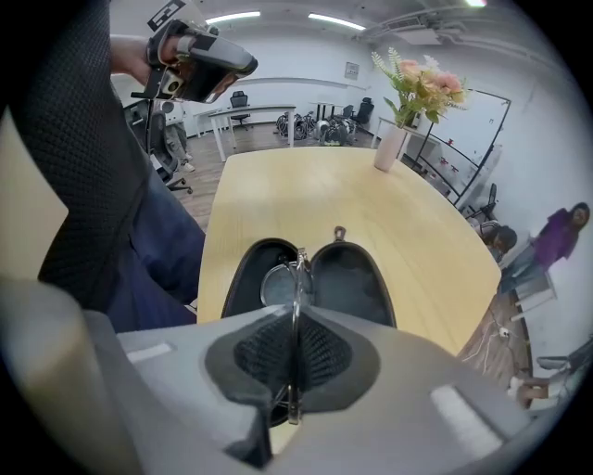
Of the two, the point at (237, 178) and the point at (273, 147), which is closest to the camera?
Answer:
The point at (237, 178).
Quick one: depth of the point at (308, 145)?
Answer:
About 261.9 centimeters.
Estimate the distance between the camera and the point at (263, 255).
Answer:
About 14.5 centimeters.
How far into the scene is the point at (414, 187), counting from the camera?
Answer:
About 31.5 centimeters.
